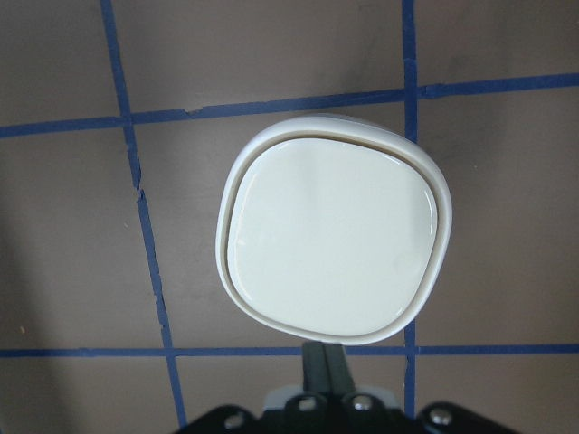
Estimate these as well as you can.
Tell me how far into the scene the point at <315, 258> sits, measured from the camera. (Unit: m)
0.239 m
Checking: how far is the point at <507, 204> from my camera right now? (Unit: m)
0.352 m
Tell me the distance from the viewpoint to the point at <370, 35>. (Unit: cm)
32.5 cm
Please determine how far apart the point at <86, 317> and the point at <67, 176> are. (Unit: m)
0.152 m
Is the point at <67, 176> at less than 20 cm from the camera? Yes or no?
no
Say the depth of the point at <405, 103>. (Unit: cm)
33.8 cm
